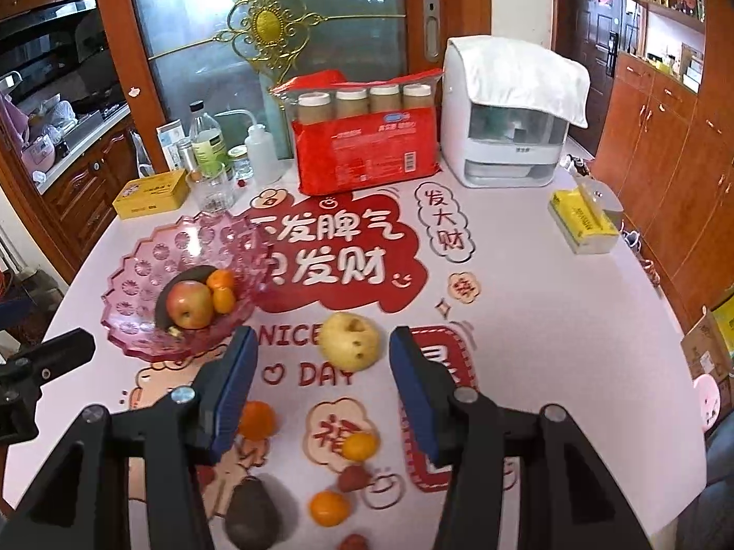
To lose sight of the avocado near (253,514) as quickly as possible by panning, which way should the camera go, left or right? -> right
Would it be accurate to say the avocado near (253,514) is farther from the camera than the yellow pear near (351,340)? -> no
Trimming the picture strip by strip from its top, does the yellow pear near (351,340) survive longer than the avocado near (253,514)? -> no
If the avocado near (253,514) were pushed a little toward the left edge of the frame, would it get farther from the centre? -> yes
